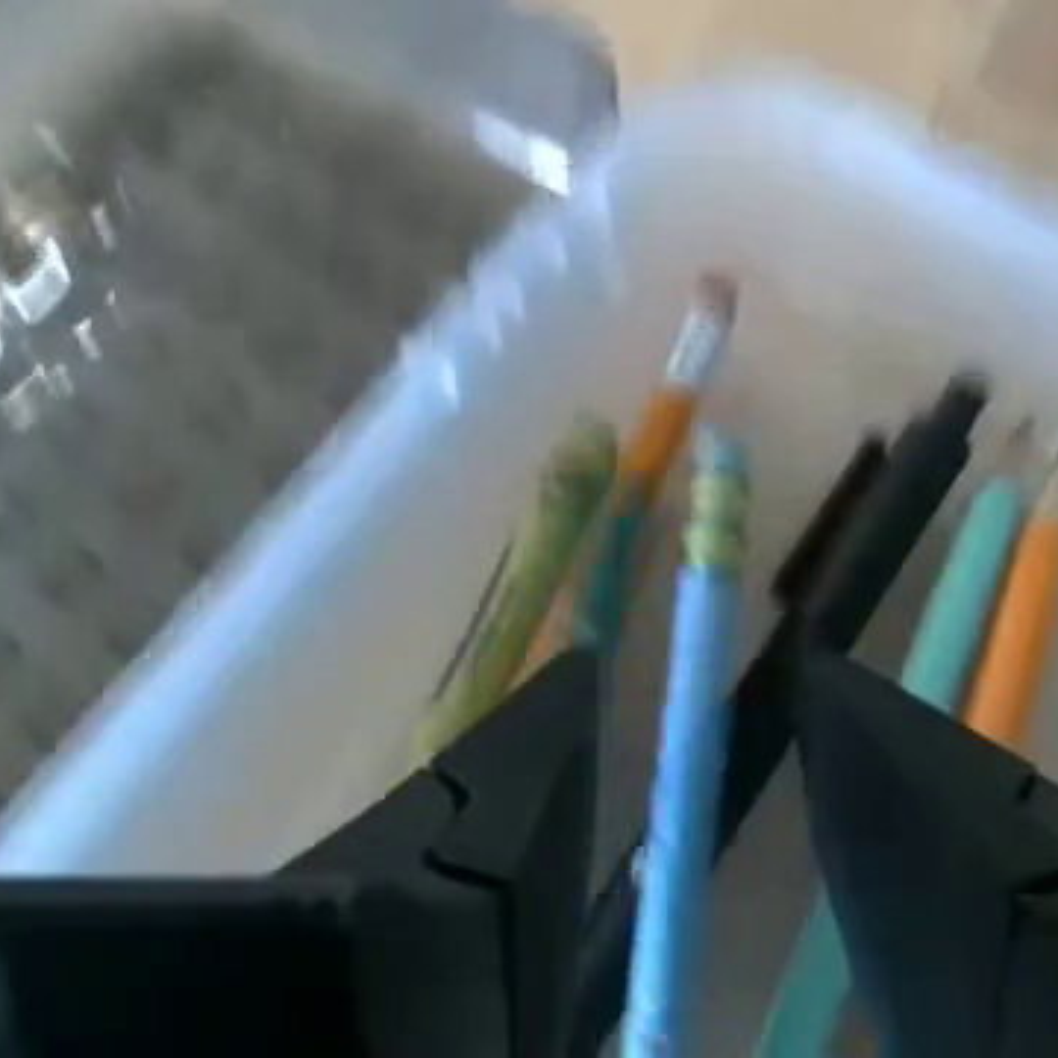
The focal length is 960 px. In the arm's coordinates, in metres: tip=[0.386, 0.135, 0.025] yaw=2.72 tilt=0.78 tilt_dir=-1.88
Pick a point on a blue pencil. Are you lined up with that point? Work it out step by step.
Blue pencil: pixel (683, 733)
Where the gripper would land if it went straight down: (716, 714)
Offset right in the image ≈ -0.004 m
Offset up in the image ≈ -0.002 m
Image right, in the arm's axes = (cos(yaw), sin(yaw)) = (cos(2.72), sin(2.72)) = (-0.912, 0.409)
Image up, in the arm's axes = (-sin(yaw), cos(yaw)) = (-0.409, -0.912)
Move = offset right × image right + offset up × image up = -0.004 × (-0.912, 0.409) + (-0.002) × (-0.409, -0.912) = (0.004, 0.000) m
New position = tip + move = (0.386, 0.135) + (0.004, 0.000) = (0.390, 0.135) m
Length of the move = √(0.004² + 0.000²) = 0.004 m
Lined up (within 0.02 m)? 0.004 < 0.02, so yes
